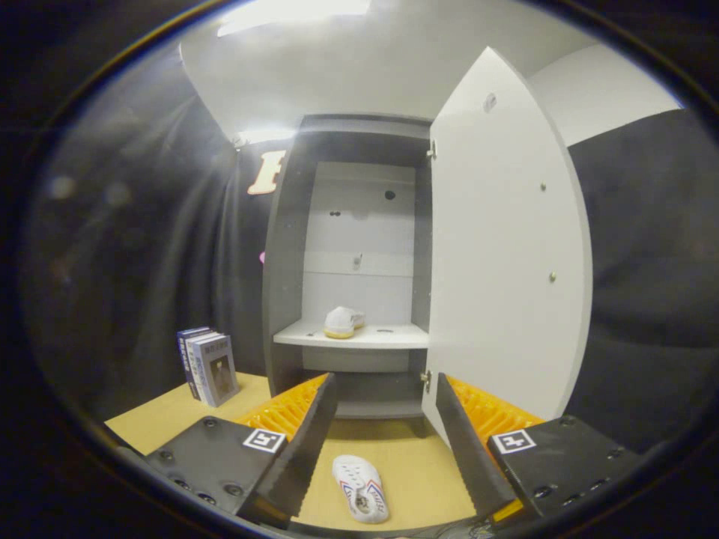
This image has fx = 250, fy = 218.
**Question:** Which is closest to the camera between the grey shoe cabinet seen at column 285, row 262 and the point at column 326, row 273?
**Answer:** the grey shoe cabinet seen at column 285, row 262

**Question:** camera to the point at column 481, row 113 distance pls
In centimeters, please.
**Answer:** around 27.5 cm

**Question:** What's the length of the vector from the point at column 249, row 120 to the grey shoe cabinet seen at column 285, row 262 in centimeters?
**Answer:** around 243.4 cm

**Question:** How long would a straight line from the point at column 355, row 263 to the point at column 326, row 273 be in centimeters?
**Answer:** around 9.6 cm

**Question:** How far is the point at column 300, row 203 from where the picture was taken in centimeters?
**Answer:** around 65.0 cm

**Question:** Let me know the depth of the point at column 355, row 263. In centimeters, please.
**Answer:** around 76.3 cm

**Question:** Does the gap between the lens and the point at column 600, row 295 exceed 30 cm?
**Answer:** yes

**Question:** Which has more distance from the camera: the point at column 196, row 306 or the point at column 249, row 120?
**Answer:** the point at column 249, row 120

